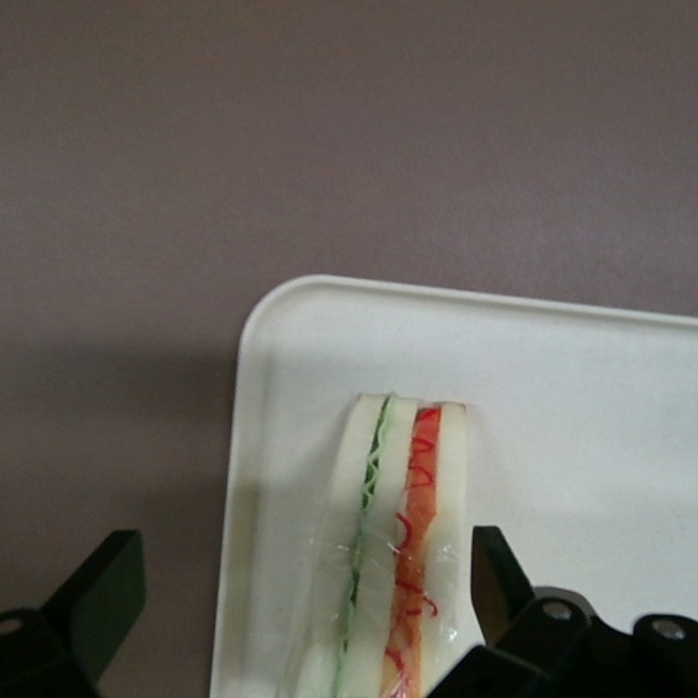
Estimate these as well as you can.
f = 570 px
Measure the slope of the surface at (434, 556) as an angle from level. 38 deg.
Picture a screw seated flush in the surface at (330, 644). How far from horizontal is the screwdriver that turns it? 56 deg.
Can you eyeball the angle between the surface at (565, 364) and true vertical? 90 deg.
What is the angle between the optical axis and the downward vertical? 5 deg.
